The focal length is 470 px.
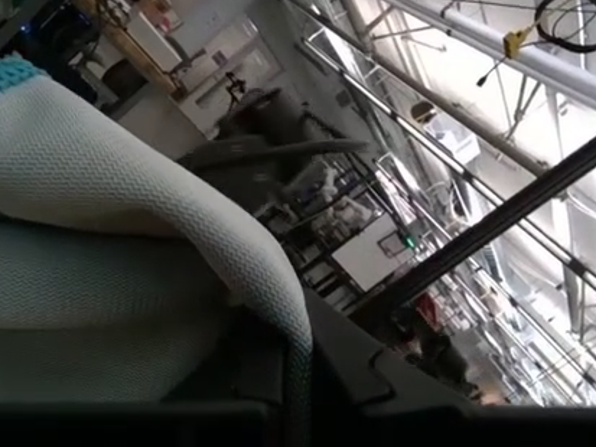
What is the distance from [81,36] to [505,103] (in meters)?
3.002

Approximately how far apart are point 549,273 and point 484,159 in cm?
117.5

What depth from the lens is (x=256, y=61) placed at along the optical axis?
15.343 feet

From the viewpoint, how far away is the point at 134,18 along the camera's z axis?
74.92 inches

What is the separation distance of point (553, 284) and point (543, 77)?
2335 mm

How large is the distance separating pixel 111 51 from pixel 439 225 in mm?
3371

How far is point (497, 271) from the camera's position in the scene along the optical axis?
4700 mm

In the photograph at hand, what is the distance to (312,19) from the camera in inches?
184.91

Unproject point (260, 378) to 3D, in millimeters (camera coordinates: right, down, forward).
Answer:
(-5, 21, 63)

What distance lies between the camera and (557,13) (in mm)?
2269

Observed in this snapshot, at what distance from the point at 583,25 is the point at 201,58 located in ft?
10.663

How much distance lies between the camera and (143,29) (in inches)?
76.40

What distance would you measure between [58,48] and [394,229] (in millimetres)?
3404

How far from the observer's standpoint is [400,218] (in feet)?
15.573

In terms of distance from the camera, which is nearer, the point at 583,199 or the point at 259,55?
the point at 583,199

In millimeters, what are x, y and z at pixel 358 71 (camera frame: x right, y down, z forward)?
(594, -1536, 4834)

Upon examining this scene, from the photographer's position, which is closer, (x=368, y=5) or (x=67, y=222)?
(x=67, y=222)

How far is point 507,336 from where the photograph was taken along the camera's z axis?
4.674 metres

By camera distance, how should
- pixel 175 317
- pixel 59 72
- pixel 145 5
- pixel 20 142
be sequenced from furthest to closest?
pixel 145 5, pixel 59 72, pixel 175 317, pixel 20 142

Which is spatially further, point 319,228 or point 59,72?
point 319,228

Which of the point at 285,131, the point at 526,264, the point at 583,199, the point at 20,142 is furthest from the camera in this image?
the point at 526,264

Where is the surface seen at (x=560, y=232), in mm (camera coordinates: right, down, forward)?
(2171, 82, 4139)

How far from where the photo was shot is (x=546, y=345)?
14.999 feet
